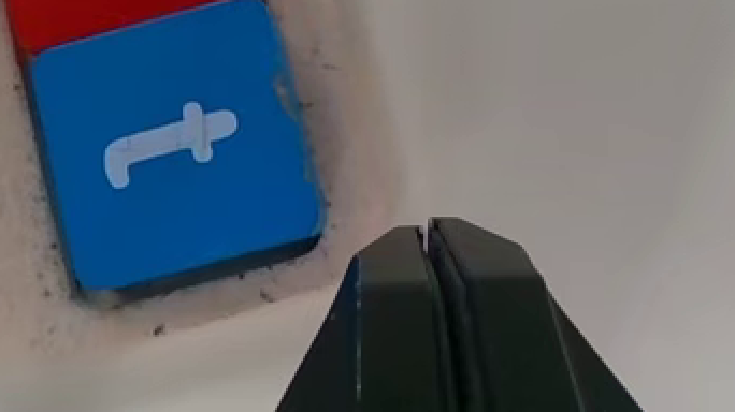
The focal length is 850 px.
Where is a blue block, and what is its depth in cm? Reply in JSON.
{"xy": [170, 127], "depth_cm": 10.6}
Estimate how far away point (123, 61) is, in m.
0.11
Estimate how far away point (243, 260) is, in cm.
10.7
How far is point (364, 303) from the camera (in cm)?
7.6
